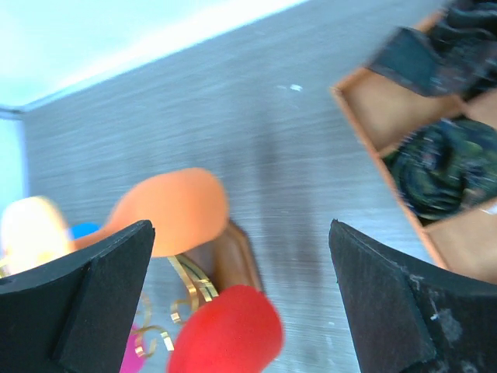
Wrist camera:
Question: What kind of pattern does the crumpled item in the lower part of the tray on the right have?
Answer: It has a dark, mottled pattern with bluish and greenish tones.

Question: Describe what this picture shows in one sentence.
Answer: Two black gripper fingers reach over a grey surface, with blurry orange and red objects near a brown container on the left and a brown divided tray holding dark, crumpled fabric-like items on the right.

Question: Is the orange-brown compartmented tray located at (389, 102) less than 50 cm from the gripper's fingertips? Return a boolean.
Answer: True

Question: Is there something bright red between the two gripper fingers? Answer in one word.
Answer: Yes

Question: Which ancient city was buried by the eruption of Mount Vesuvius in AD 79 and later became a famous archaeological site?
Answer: Pompeii was buried by the eruption, as was nearby Herculaneum.

